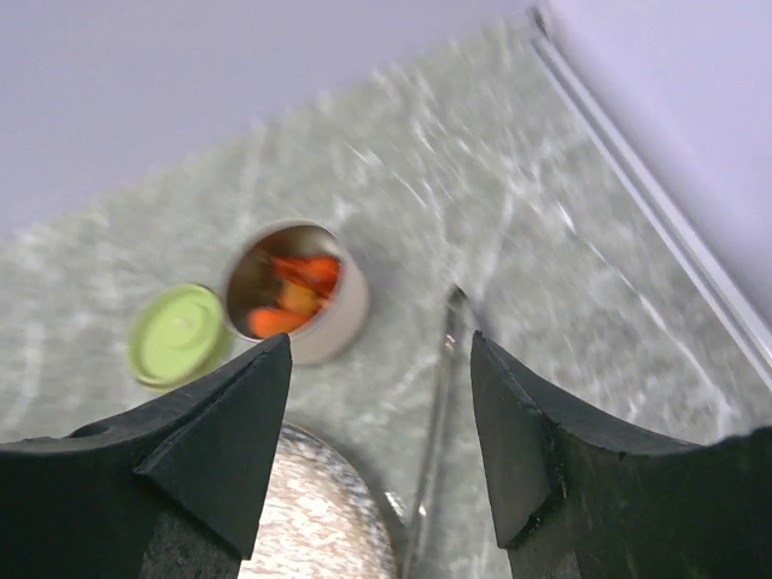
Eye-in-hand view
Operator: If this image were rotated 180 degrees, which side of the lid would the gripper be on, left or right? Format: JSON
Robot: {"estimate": "left"}
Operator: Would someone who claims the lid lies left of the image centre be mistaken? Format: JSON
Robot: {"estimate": "no"}
